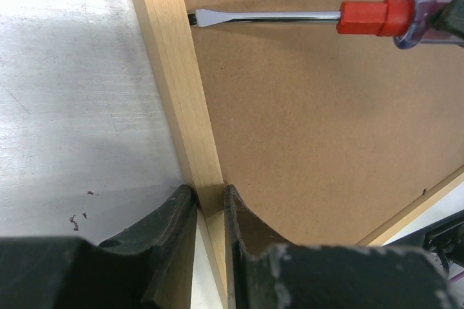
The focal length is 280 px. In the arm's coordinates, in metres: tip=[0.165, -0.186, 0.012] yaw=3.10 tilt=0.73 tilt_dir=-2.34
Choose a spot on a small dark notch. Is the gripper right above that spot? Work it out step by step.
Small dark notch: at (191, 15)
Where the gripper would land: (207, 189)
Error right in the image ≈ -0.006 m
Error up in the image ≈ 0.083 m
Image right, in the arm's axes = (cos(yaw), sin(yaw)) = (cos(3.10), sin(3.10)) = (-0.999, 0.042)
Image up, in the arm's axes = (-sin(yaw), cos(yaw)) = (-0.042, -0.999)
Move = error right × image right + error up × image up = -0.006 × (-0.999, 0.042) + 0.083 × (-0.042, -0.999) = (0.003, -0.083) m
Goal = tip + move = (0.165, -0.186) + (0.003, -0.083) = (0.168, -0.269) m
Distance to move = √(0.003² + (-0.083)²) = 0.083 m
Lined up (within 0.02 m)? 0.083 ≥ 0.02, so no
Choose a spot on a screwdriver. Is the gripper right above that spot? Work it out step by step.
Screwdriver: at (396, 18)
Where the gripper would land: (207, 189)
Error right in the image ≈ 0.045 m
Error up in the image ≈ 0.080 m
Image right, in the arm's axes = (cos(yaw), sin(yaw)) = (cos(3.10), sin(3.10)) = (-0.999, 0.042)
Image up, in the arm's axes = (-sin(yaw), cos(yaw)) = (-0.042, -0.999)
Move = error right × image right + error up × image up = 0.045 × (-0.999, 0.042) + 0.080 × (-0.042, -0.999) = (-0.048, -0.078) m
Goal = tip + move = (0.165, -0.186) + (-0.048, -0.078) = (0.117, -0.264) m
Distance to move = √((-0.048)² + (-0.078)²) = 0.092 m
Lined up (within 0.02 m)? 0.092 ≥ 0.02, so no
